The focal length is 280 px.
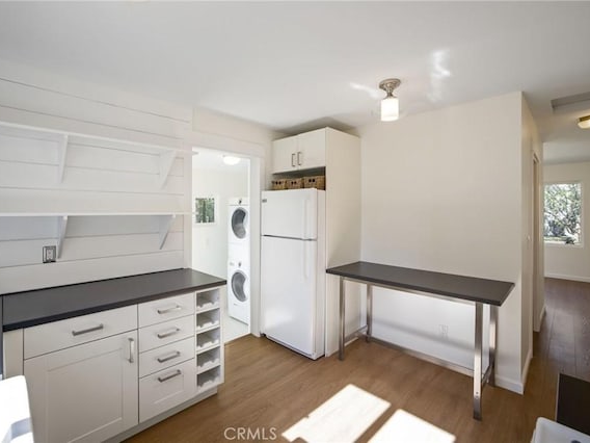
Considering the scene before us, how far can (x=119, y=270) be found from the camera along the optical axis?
214 cm

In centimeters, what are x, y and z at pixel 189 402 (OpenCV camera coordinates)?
(-76, 131, 201)

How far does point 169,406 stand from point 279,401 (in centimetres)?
77

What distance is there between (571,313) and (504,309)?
2.81 metres

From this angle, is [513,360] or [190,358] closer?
[190,358]

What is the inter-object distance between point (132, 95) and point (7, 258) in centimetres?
141

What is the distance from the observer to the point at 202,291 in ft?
6.69

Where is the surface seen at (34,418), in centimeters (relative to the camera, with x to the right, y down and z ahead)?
(-128, 97, 133)

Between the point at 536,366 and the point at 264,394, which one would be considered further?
the point at 536,366

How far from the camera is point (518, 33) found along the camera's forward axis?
5.02ft

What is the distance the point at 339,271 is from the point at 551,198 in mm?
6184

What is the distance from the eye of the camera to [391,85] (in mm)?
2100

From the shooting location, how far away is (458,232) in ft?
8.49

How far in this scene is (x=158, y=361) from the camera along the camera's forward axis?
5.86 ft

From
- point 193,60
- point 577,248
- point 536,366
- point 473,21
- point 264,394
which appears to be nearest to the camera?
point 473,21

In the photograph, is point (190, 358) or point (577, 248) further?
point (577, 248)

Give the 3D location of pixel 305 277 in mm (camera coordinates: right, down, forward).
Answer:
(97, 532, 2714)

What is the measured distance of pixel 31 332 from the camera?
4.36ft

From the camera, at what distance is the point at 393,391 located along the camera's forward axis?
7.43ft

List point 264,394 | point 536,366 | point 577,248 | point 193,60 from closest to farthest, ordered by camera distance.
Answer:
point 193,60 < point 264,394 < point 536,366 < point 577,248

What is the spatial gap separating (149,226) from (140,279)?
449 mm

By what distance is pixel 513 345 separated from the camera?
7.58 ft

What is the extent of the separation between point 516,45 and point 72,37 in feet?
8.01
